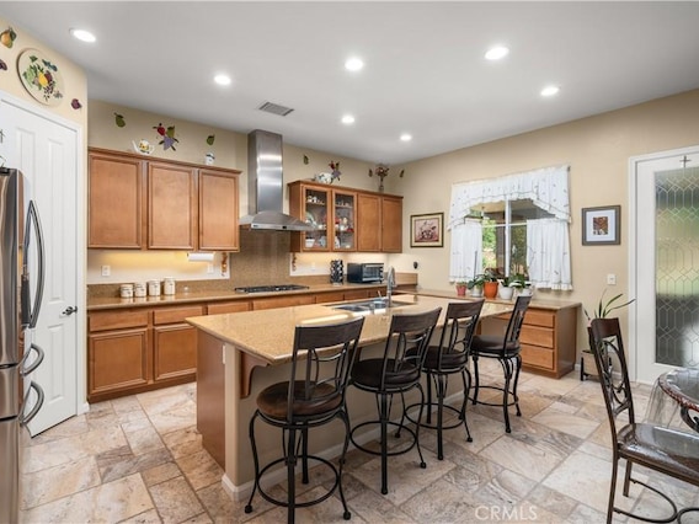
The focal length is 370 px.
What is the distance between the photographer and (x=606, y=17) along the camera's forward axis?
2569 millimetres

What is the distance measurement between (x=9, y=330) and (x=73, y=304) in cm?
157

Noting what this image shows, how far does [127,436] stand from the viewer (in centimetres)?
275

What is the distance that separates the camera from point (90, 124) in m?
3.70

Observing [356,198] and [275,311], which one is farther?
[356,198]

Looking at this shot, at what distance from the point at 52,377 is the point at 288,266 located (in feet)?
10.1

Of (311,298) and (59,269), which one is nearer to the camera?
(59,269)

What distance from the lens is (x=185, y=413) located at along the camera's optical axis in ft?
10.3

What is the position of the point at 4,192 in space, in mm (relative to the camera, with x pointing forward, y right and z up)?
(1667, -1614, 325)

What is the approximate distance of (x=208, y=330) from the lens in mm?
2240

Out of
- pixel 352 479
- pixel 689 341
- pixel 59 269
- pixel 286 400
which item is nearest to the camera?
pixel 286 400

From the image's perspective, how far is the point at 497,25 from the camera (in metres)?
2.62

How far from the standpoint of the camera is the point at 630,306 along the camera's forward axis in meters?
4.15

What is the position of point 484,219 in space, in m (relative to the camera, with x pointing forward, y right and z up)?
(5.43, 1.93, 0.61)

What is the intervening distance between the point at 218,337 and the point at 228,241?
2476mm

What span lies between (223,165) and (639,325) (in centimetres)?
513

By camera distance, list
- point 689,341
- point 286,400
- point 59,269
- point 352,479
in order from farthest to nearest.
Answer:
point 689,341 → point 59,269 → point 352,479 → point 286,400

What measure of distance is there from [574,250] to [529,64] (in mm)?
2371

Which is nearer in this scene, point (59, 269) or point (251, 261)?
point (59, 269)

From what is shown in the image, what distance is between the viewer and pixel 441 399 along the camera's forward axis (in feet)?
8.19

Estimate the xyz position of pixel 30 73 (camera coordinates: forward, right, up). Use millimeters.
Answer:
(2668, -2382, 1408)

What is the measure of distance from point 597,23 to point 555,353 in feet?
10.3

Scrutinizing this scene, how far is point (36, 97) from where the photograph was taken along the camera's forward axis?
8.93ft
